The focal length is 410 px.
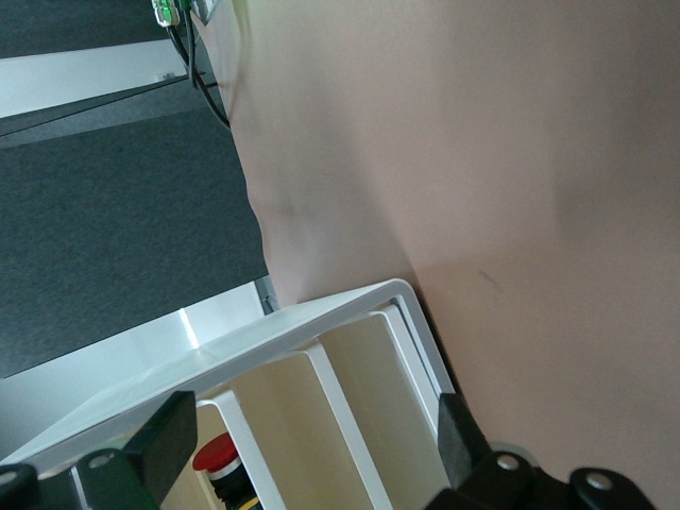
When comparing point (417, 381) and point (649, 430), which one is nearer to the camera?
point (649, 430)

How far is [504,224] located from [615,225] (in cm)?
5.9

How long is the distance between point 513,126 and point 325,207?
0.803 ft

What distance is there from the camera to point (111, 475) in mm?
98

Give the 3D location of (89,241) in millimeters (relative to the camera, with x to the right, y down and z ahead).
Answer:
(-1542, -108, 2484)

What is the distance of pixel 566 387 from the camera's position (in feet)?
0.73

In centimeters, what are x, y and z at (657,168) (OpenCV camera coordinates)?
(11.4, -3.3, 14.8)

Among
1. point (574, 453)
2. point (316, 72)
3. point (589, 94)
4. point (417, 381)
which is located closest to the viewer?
point (589, 94)

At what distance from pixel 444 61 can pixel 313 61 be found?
0.15m

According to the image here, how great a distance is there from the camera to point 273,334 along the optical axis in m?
0.28

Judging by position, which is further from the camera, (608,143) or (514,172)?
(514,172)

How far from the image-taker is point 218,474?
27.6cm

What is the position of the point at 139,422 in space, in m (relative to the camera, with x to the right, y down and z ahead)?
(-0.118, 0.094, 0.236)

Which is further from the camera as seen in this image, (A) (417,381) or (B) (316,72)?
(B) (316,72)

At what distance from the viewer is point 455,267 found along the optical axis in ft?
0.89

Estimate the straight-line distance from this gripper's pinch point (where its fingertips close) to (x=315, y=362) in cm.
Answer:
11.9

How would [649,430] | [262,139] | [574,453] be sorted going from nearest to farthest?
1. [649,430]
2. [574,453]
3. [262,139]

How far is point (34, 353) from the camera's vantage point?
2432mm

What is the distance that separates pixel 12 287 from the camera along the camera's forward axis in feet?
7.59

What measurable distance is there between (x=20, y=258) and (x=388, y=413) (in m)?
2.73

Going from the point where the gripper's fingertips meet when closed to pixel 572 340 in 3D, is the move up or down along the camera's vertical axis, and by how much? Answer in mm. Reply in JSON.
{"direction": "up", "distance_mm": 21}

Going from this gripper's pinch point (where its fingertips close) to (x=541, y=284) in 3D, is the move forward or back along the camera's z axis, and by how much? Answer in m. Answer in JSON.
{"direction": "forward", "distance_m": 0.048}

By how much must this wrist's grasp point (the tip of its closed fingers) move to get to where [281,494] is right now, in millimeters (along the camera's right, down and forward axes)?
(-29, 86, 93)

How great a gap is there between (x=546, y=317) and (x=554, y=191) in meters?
0.07

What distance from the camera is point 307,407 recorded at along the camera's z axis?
0.28 meters

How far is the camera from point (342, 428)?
0.28 metres

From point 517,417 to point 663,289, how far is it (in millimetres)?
140
